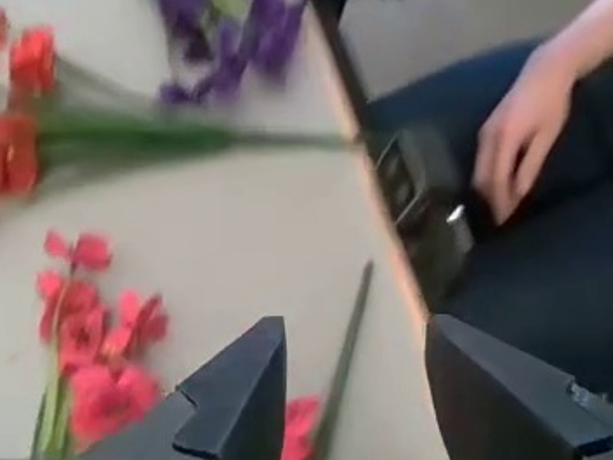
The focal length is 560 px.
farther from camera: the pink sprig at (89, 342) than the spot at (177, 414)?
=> Yes.
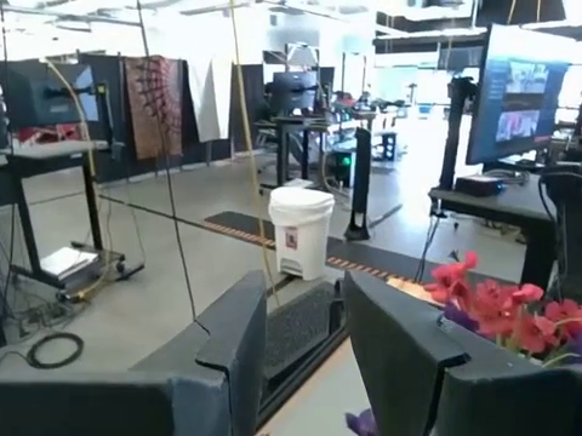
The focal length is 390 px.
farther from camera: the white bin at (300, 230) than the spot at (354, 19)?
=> No.
